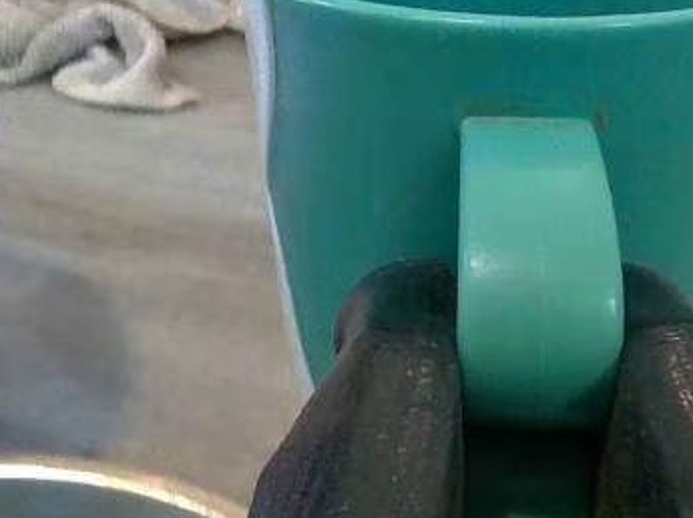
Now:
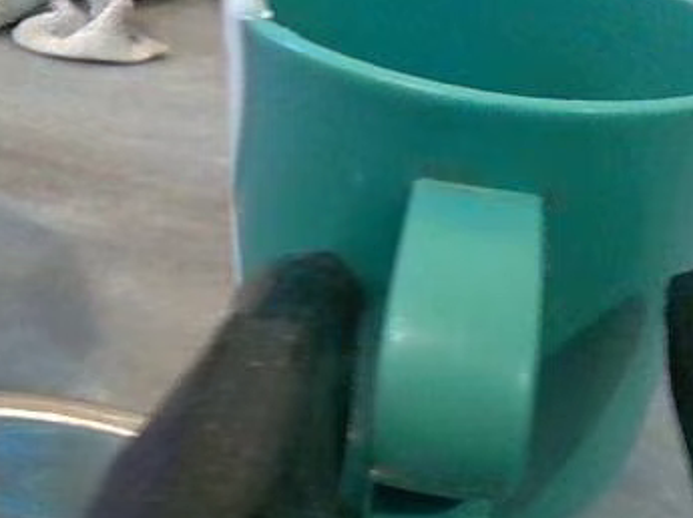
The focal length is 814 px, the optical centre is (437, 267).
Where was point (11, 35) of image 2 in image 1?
[51, 82]
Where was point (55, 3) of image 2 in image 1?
[93, 51]
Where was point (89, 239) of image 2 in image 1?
[125, 291]
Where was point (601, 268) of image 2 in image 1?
moved
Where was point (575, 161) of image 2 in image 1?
moved
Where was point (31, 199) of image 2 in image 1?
[70, 250]
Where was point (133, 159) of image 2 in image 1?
[166, 209]
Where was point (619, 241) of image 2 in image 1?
moved
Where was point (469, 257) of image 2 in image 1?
moved
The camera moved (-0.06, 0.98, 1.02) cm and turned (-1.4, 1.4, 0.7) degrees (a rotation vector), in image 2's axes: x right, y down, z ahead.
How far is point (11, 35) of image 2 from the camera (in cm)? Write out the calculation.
Match in image 1: (51, 82)
Lens distortion: small
Corrected for the turn = (51, 82) rotated by (1.4, -1.4, -0.7) degrees = (22, 64)
Shift in y = 64 - 35 = 29 px
Pixels from centre = 64 - 267 = -203 px
Depth = (focal length * move down - pixels from centre * move ahead) / shift = (814 * 0.98 - (-203) * 1.02) / 29 = (797.72 - (-207.06)) / 29 = 1004.78 / 29 = 34.6 cm
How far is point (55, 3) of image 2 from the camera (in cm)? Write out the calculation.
Match in image 1: (93, 51)
Lens distortion: small
Corrected for the turn = (93, 51) rotated by (1.4, -1.4, -0.7) degrees = (64, 32)
Shift in y = 32 - 3 = 29 px
Pixels from centre = 32 - 267 = -235 px
Depth = (focal length * move down - pixels from centre * move ahead) / shift = (814 * 0.98 - (-235) * 1.02) / 29 = (797.72 - (-239.7)) / 29 = 1037.42 / 29 = 35.8 cm
